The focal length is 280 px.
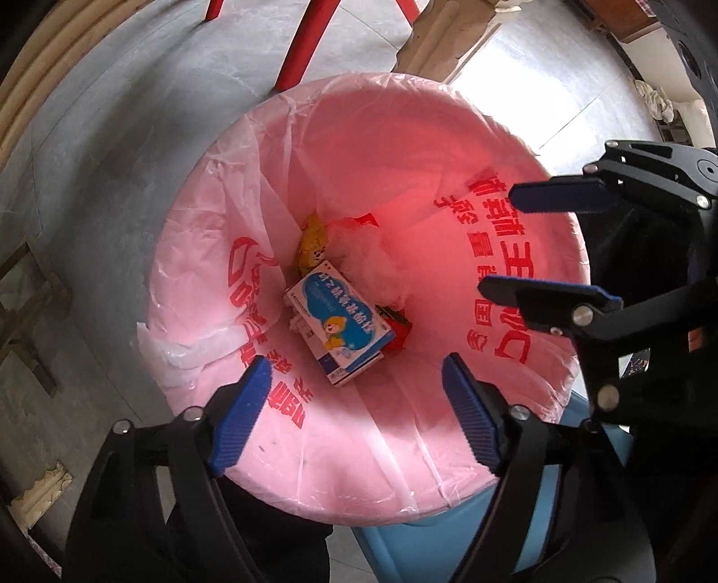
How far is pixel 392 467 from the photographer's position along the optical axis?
0.159 m

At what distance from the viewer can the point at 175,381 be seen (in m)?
0.094

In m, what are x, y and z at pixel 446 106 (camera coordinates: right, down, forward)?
(0.048, -0.099, 0.121)

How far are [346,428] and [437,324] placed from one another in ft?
0.494

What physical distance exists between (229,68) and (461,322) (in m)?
0.536

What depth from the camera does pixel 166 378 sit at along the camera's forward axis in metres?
0.091

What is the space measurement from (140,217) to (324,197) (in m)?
0.325

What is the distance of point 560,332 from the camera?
0.249ft

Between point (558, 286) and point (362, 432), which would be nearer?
point (558, 286)

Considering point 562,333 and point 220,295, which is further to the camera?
point 220,295

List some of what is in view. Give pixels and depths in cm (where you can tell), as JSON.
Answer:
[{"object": "red scrap", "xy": [397, 330]}, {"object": "yellow wrapper", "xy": [312, 242], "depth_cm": 27.7}, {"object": "pink plastic bag", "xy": [449, 135], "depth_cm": 14.3}]

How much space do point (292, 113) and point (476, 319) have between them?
0.220 m

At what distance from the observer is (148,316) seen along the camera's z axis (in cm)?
9.1

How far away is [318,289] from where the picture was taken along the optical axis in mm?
286

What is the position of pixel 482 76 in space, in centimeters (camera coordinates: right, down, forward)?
(26.8, -46.0, 42.1)

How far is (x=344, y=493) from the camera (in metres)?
0.130

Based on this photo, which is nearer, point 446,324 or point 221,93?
point 446,324

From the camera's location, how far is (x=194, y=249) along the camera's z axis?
0.109m
